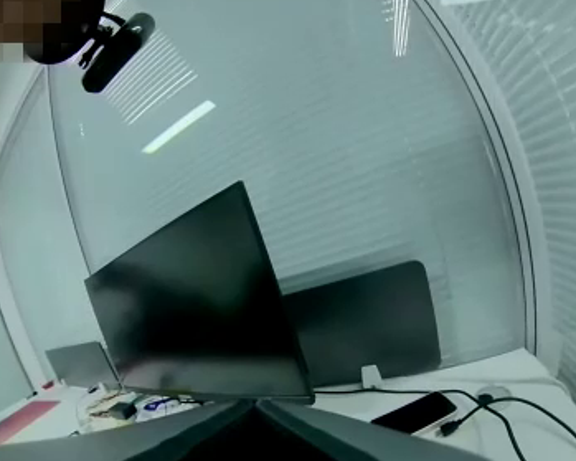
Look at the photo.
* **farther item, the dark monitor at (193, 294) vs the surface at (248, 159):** the surface at (248, 159)
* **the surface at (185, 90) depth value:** 59 centimetres
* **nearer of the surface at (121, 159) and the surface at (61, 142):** the surface at (121, 159)
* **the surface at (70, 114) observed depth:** 75 centimetres
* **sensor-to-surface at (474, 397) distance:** 33 centimetres
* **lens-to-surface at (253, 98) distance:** 54 centimetres
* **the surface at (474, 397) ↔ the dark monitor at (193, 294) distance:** 53 centimetres
